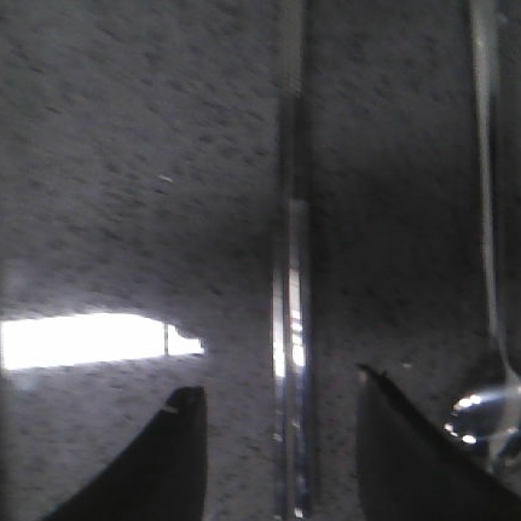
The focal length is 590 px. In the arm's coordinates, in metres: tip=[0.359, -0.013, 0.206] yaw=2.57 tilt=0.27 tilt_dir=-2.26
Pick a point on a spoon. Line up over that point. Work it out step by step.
Spoon: pixel (498, 420)
Where the gripper would land: (277, 335)
Error right in the image ≈ 0.078 m
Error up in the image ≈ -0.033 m
Image right, in the arm's axes = (cos(yaw), sin(yaw)) = (cos(2.57), sin(2.57)) = (-0.841, 0.541)
Image up, in the arm's axes = (-sin(yaw), cos(yaw)) = (-0.541, -0.841)
Move = error right · image right + error up · image up = 0.078 · (-0.841, 0.541) + (-0.033) · (-0.541, -0.841) = (-0.048, 0.070) m
Target = tip + move = (0.359, -0.013) + (-0.048, 0.070) = (0.311, 0.057) m
Length of the move = √((-0.048)² + 0.070²) = 0.085 m
Already lined up (within 0.02 m)? 0.085 ≥ 0.02, so no
